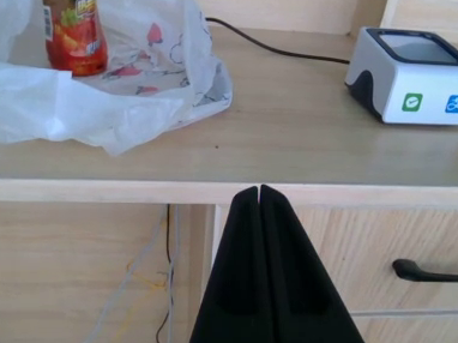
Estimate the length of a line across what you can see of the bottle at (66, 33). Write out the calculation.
True size ≈ 5.7 cm
Edges: (46, 35), (102, 31)
Size in pixels = sqrt((102 - 46)^2 + (35 - 31)^2) = 56 px
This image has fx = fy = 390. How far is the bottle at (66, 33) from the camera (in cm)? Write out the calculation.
Distance = focal length * true size / size in pixels = 390 * 5.7 / 56 = 39.7 cm
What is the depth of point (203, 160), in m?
0.296
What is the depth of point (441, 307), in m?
0.372
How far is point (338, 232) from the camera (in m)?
0.305
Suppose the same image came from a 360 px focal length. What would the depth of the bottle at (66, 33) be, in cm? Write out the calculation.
Distance = focal length * true size / size in pixels = 360 * 5.7 / 56 = 36.6 cm
